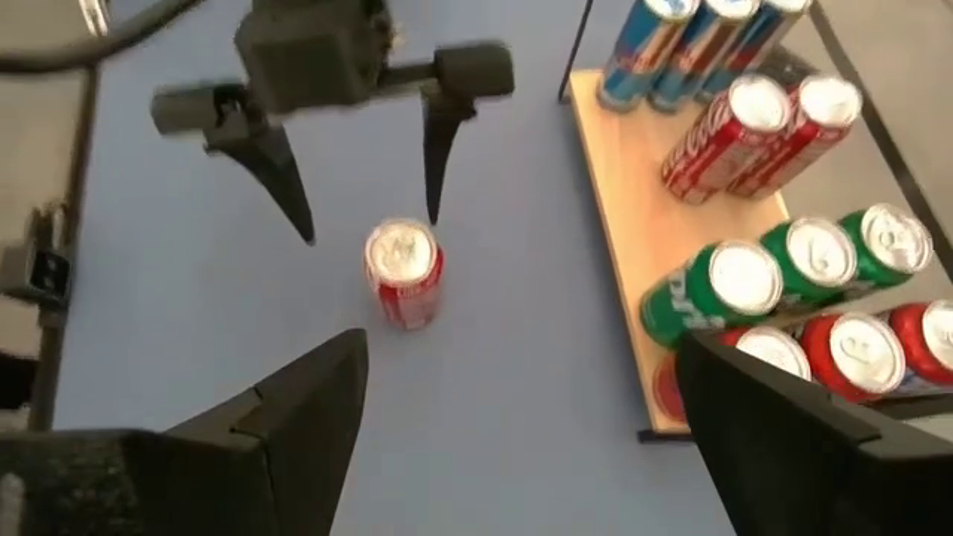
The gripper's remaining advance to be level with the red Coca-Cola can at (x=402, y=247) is 25.5 cm.
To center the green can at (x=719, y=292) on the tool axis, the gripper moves 15.8 cm right and 7.9 cm down.
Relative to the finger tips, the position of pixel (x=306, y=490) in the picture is lower.
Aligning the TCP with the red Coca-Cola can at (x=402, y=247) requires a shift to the left.
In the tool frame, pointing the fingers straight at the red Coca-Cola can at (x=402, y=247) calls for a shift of 7.2 cm left and 5.8 cm down.
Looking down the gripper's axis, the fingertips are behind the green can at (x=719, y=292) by 21.8 cm.
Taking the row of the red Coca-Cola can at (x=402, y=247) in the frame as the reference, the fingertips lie below it.
